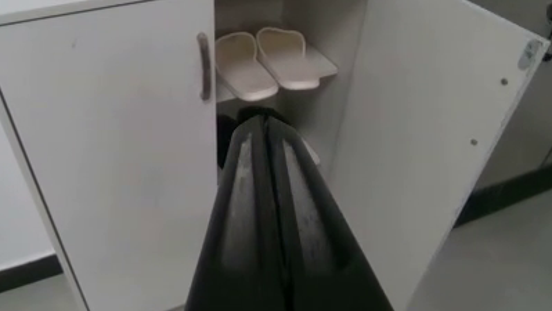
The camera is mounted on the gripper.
Operator: depth from camera for the spot at pixel (519, 165)
Answer in cm.
Robot: I'd say 129.9 centimetres.
Operator: As seen in the photo, which lies farther from the camera: the spot at pixel (518, 145) or the spot at pixel (336, 104)?
Robot: My answer is the spot at pixel (518, 145).
Operator: The spot at pixel (121, 25) — depth, in cm?
Robot: Depth: 49.4 centimetres.
Operator: How far is the spot at pixel (7, 54) from the spot at pixel (121, 25), in cm?
Robot: About 12.3 centimetres apart.
Operator: hey which is further back, the spot at pixel (191, 38) or the spot at pixel (7, 54)
Robot: The spot at pixel (191, 38), by depth.
